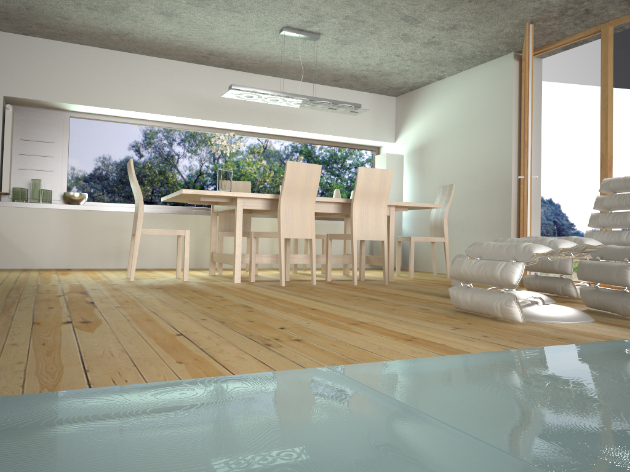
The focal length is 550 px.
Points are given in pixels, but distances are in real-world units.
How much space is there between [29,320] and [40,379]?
3.55 ft

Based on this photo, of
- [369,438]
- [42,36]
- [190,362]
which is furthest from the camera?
[42,36]

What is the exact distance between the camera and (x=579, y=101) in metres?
20.4

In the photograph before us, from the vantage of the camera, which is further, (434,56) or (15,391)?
(434,56)

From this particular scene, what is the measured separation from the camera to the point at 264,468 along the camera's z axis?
3.01 ft

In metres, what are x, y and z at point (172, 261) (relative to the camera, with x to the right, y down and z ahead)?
(-1.66, 0.49, 6.36)

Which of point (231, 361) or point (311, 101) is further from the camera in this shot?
point (311, 101)

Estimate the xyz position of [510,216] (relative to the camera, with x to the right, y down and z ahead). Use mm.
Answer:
(2080, -32, 5807)

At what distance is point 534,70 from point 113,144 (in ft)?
16.1

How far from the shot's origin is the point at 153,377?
1.48 m

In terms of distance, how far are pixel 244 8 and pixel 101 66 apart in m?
2.10

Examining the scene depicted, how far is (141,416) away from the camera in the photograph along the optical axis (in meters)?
1.16

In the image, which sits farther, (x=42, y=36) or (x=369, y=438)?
(x=42, y=36)

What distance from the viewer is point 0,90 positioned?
221 inches

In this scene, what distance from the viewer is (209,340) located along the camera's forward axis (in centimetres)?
204

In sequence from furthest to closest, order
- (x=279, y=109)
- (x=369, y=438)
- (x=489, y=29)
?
(x=279, y=109) → (x=489, y=29) → (x=369, y=438)

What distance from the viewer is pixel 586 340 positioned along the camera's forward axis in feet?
7.31

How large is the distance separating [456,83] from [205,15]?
318 centimetres

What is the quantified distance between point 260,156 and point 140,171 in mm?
1577

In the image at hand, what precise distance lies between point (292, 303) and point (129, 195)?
4.00 meters

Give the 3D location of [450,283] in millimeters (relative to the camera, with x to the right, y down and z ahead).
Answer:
(1270, 602, 5127)

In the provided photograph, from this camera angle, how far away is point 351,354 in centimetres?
184

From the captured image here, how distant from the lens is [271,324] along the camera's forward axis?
2.45m
